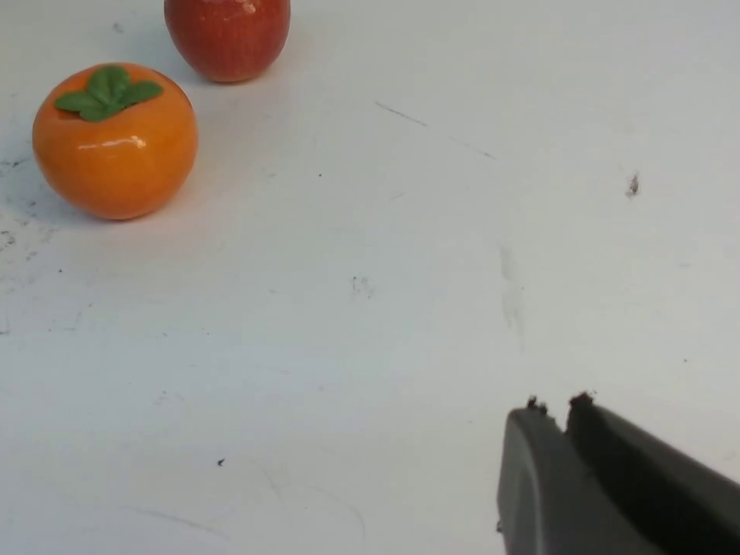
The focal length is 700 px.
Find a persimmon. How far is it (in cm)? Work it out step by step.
Location: (114, 142)
Edge pixels: (46, 97), (185, 180)
Size in pixels = √((185 - 46)² + (180 - 97)²) = 162 px
True size ≈ 8.0 cm
Distance = focal length · true size / size in pixels = 700 · 8.0 / 162 = 34.6 cm
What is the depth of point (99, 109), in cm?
34.2
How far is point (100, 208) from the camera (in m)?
0.353
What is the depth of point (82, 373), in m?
0.297
